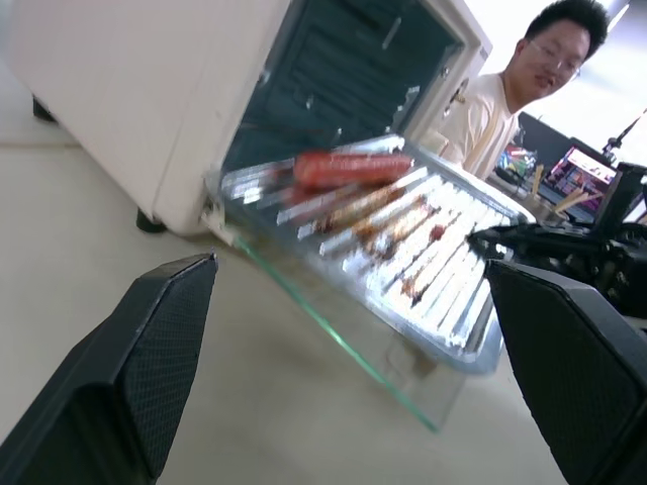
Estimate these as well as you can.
[INFO] distance from camera to the spot at (489,248): 29.3 centimetres.
[INFO] line length the spot at (29,76) to the spot at (294,86): 27.9 centimetres.
[INFO] the spot at (163,390) vs the spot at (294,86) closest: The spot at (163,390).
[INFO] the spot at (29,76) camera distance: 26.6 centimetres.
[INFO] camera depth of the spot at (186,99): 19.8 centimetres.
[INFO] the spot at (229,138) camera distance: 19.7 centimetres.
